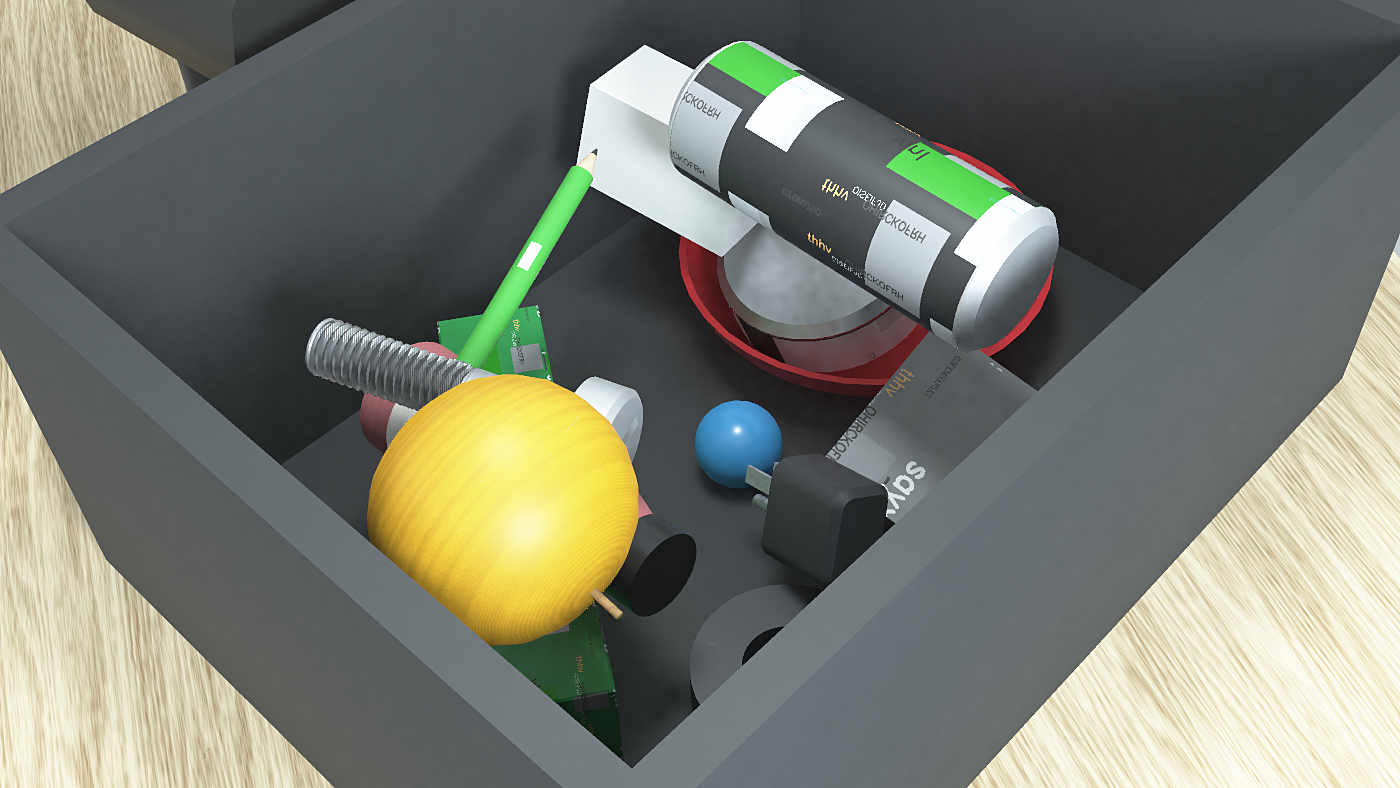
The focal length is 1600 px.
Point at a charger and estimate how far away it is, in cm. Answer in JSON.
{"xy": [818, 515], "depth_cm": 54.0}
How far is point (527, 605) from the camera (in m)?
0.419
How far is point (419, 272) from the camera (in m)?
0.643
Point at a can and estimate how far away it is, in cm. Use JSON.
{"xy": [863, 195], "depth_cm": 51.3}
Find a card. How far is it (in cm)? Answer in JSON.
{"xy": [929, 420], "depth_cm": 59.5}
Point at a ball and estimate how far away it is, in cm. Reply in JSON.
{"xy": [737, 442], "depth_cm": 60.2}
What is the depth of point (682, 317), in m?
0.690
